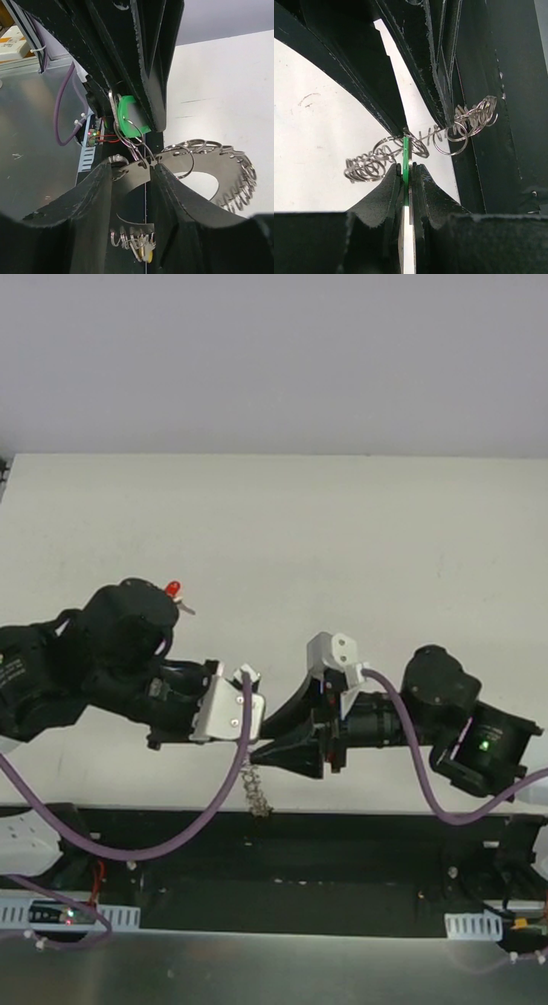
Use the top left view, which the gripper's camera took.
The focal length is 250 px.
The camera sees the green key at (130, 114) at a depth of 13.1 centimeters.
